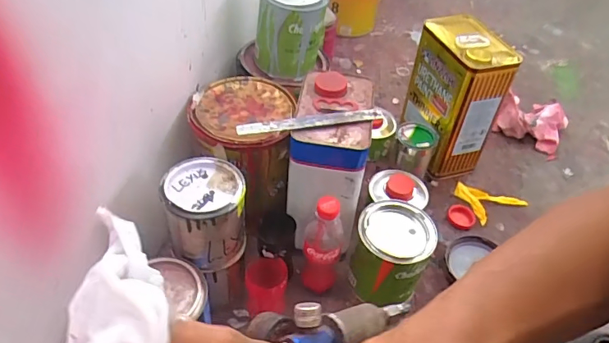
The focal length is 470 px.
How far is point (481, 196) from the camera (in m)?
0.853
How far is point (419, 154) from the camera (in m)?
0.836
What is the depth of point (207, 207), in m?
0.560
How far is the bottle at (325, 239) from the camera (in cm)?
66.7
